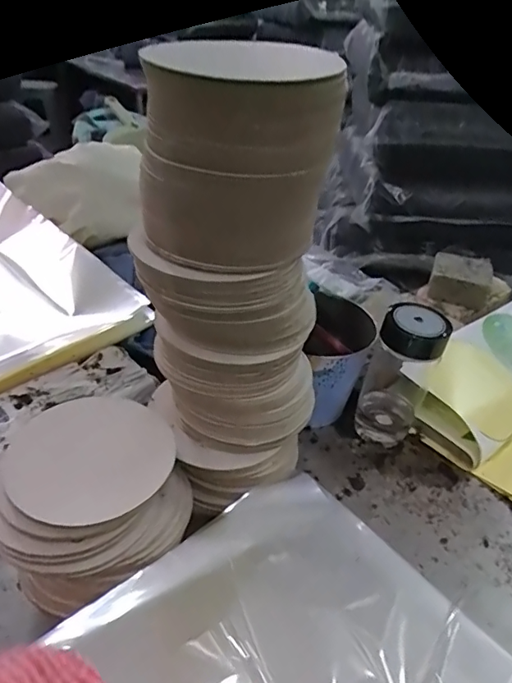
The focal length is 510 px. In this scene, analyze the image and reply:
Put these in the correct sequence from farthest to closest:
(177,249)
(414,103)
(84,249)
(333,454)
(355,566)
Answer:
(414,103)
(84,249)
(333,454)
(355,566)
(177,249)

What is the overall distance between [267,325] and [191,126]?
170 millimetres

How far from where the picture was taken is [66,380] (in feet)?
2.045

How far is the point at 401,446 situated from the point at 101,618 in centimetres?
42.3

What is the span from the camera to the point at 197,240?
0.401 metres

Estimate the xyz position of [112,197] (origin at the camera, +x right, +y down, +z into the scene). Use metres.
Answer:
(-0.227, -0.227, 0.801)

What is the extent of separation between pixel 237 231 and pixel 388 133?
1358 millimetres

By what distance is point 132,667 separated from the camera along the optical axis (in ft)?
1.334

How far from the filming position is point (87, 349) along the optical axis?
64.7cm

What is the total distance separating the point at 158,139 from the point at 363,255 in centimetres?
148.8

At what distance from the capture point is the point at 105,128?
120.5 cm

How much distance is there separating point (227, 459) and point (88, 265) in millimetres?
468

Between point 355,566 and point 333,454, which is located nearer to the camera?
point 355,566

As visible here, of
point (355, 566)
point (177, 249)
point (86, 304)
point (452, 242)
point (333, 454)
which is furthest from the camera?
point (452, 242)

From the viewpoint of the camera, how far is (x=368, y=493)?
24.18 inches

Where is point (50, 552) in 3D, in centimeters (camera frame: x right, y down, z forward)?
(-16.8, 17.2, 41.6)

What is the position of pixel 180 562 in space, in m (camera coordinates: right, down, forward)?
(-0.069, 0.204, 0.470)

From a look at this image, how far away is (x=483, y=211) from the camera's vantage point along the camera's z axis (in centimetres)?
164.7

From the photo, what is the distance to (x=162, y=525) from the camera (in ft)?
1.536

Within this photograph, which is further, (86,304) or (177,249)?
(86,304)

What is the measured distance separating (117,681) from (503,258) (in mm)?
1768

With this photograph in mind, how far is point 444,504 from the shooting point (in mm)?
608
